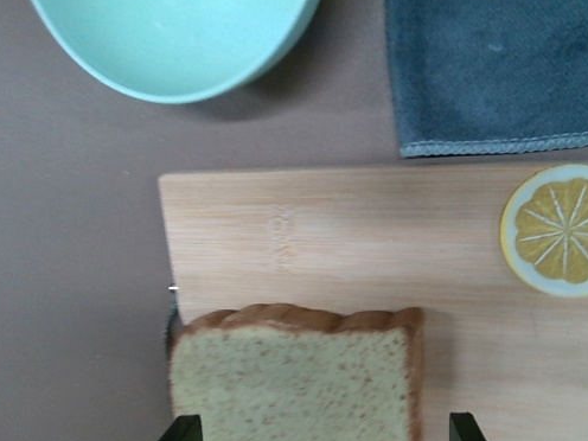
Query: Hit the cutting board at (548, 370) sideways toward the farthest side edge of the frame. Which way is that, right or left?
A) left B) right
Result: A)
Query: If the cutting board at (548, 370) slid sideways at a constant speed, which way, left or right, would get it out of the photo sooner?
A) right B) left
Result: A)
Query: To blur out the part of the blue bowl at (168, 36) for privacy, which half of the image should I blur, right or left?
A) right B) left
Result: B)
